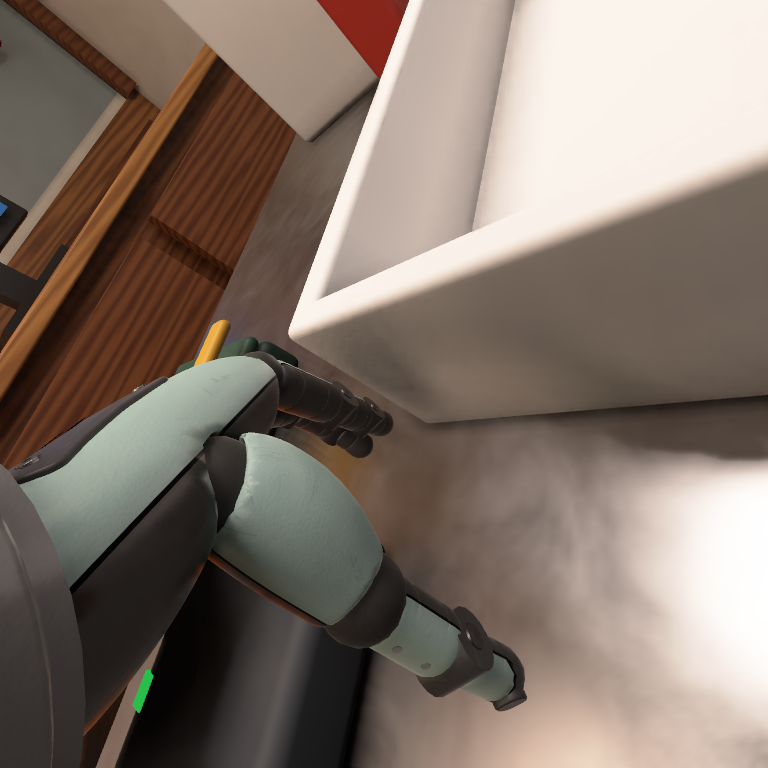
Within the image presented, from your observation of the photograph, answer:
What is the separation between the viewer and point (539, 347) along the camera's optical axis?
0.143 meters

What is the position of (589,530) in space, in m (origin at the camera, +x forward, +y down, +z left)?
(0.160, 0.055, -0.077)

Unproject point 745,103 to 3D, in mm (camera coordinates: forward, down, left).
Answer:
(180, -118, -152)

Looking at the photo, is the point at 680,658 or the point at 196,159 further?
the point at 196,159

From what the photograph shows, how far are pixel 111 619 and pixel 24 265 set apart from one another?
2786mm

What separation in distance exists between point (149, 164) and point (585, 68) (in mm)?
1748

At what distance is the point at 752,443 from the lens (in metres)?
0.138

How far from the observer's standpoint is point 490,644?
0.334ft

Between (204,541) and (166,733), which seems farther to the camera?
(166,733)

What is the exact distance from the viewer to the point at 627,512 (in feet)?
0.506

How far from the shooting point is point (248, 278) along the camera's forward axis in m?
0.607

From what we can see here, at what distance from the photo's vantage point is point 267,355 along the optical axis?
0.123 meters

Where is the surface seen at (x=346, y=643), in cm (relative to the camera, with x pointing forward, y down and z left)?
(8.4, 5.1, 0.7)

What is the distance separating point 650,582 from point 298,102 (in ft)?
2.354

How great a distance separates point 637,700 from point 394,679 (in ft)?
0.321

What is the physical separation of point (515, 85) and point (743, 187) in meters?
0.299

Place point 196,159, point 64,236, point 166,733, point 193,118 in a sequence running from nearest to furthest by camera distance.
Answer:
point 166,733 → point 196,159 → point 193,118 → point 64,236

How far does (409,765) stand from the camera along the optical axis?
0.167 metres

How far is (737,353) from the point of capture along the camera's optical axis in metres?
0.123

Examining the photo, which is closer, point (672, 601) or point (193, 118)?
point (672, 601)

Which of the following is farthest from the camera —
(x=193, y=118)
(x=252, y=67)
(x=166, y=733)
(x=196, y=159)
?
(x=193, y=118)

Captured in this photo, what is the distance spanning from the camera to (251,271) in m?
0.612

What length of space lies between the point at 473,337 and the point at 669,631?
110mm
